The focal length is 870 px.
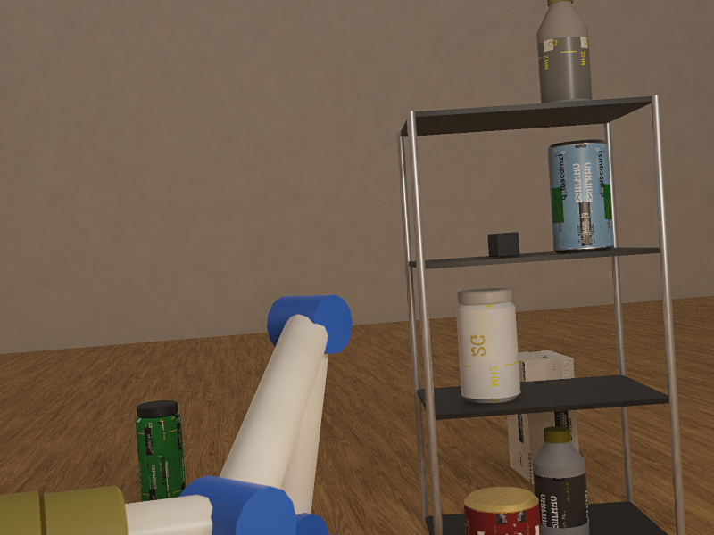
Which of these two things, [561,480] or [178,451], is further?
[178,451]

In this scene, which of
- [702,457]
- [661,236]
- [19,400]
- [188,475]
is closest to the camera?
[661,236]

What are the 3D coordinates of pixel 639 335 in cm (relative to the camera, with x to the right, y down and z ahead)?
(91.1, 22.0, 281.5)

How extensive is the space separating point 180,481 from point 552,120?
2.291 ft

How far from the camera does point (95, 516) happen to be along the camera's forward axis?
50.8 centimetres

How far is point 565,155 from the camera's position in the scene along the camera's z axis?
0.951 m

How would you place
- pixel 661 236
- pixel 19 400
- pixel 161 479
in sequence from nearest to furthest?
1. pixel 661 236
2. pixel 161 479
3. pixel 19 400

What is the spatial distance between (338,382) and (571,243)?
4.567 feet

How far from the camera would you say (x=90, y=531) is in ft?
1.646

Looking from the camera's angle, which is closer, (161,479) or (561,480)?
(561,480)

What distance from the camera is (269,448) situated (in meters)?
0.608

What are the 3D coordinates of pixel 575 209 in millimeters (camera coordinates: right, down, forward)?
(237, -63, 949)

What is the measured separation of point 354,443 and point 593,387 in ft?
2.049

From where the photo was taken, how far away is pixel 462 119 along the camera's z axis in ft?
3.166

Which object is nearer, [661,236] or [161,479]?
[661,236]

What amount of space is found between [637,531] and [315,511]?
41.7cm

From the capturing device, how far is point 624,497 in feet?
3.756

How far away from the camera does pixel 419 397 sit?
1074mm

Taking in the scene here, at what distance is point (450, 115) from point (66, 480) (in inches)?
36.32

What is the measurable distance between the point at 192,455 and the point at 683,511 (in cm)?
89.5

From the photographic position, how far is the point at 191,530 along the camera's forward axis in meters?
0.533

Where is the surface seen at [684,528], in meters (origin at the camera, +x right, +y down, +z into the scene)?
(0.350, 0.280, 0.935)

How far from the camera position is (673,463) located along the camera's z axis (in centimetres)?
93.6
